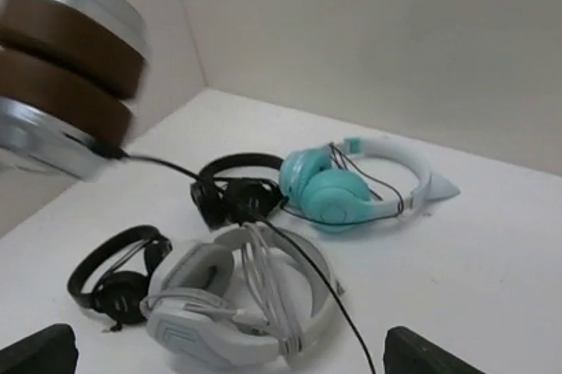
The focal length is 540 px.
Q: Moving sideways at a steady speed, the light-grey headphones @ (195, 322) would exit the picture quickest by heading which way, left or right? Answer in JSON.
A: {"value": "left"}
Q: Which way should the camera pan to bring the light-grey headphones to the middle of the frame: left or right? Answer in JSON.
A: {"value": "left"}
